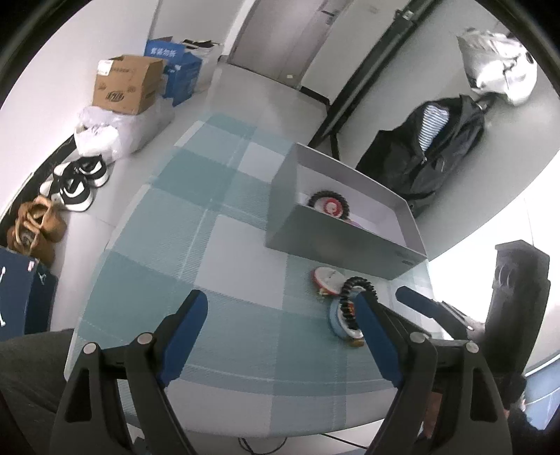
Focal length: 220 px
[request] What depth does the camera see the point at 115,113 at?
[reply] 54 centimetres
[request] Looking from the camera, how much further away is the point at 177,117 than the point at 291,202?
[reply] 73 centimetres
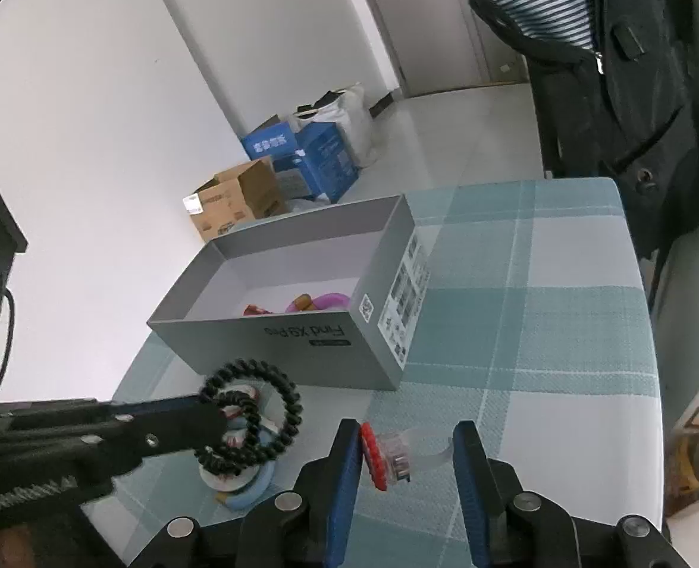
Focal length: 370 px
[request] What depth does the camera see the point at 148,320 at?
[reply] 25 centimetres
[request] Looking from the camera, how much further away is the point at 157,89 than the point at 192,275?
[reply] 71 centimetres
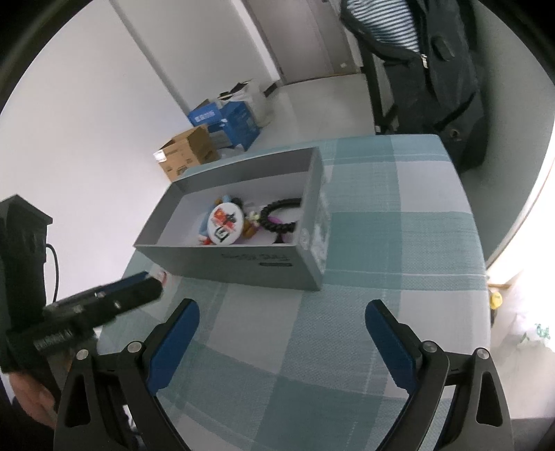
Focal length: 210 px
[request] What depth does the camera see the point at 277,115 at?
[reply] 143 centimetres
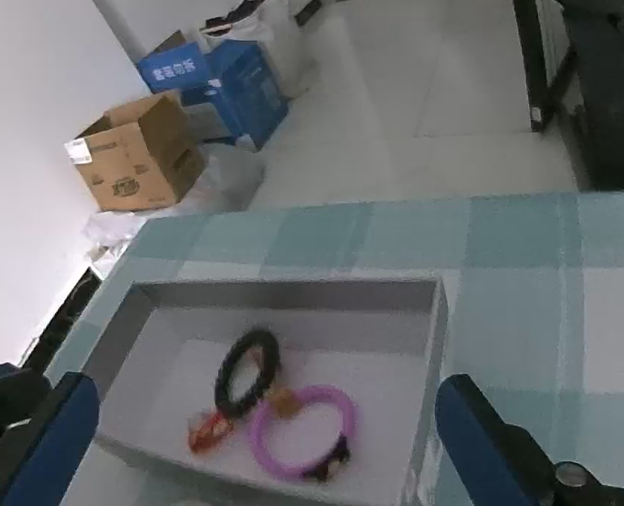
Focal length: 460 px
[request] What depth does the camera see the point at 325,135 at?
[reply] 126 centimetres
